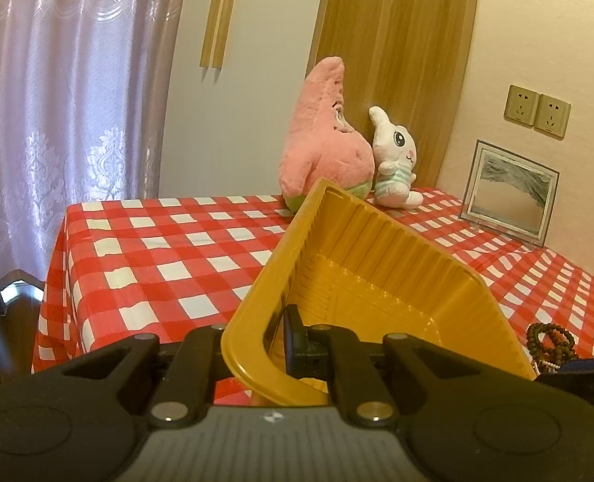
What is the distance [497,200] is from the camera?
666 mm

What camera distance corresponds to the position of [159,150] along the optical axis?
3.964ft

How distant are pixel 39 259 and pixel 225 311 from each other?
4.191 feet

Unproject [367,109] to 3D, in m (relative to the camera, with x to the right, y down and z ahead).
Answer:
(0.139, -0.255, 0.639)

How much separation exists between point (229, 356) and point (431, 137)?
85.1cm

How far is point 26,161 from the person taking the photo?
94.5cm

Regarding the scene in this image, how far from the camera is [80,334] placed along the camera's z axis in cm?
24.4

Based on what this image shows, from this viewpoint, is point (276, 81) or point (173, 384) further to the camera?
point (276, 81)

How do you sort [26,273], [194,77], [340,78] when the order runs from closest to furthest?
[340,78] → [194,77] → [26,273]

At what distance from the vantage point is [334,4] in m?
0.487

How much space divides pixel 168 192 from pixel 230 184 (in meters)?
0.487

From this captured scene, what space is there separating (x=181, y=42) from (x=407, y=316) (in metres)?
1.106

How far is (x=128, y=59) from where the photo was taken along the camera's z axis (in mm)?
1009

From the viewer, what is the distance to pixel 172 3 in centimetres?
98.0

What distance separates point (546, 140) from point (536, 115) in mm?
66

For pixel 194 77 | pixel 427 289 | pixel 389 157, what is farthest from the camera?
pixel 194 77

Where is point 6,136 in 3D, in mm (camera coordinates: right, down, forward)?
(-997, -353, 855)

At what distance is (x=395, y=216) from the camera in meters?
0.631

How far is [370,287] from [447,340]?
96mm

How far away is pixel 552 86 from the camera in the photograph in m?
0.608

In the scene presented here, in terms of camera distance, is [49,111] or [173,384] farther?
[49,111]

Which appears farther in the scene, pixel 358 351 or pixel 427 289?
pixel 427 289

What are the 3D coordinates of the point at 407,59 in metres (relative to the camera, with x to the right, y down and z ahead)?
(0.237, -0.377, 0.639)
